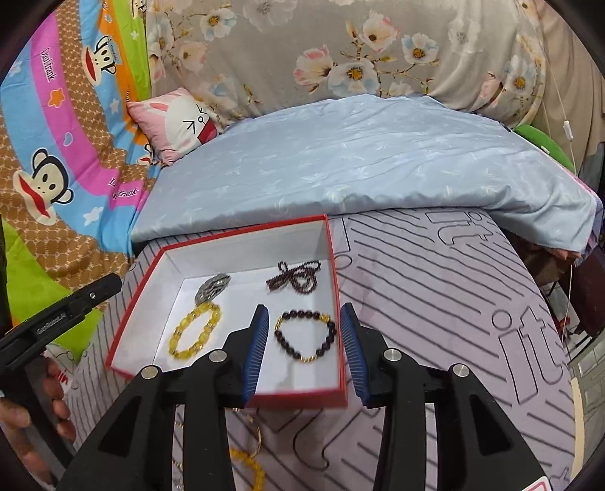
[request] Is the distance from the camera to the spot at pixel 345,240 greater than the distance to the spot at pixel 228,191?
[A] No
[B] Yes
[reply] [A]
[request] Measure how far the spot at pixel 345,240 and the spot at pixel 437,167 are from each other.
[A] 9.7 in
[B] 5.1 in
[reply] [A]
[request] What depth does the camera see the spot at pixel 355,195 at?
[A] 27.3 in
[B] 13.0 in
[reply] [B]
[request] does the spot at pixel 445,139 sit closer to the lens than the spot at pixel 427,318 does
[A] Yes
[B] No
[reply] [B]
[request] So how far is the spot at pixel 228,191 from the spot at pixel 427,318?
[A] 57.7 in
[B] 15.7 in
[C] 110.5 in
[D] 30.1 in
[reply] [B]
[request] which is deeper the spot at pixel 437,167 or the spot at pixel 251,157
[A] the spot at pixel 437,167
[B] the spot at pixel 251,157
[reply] [B]
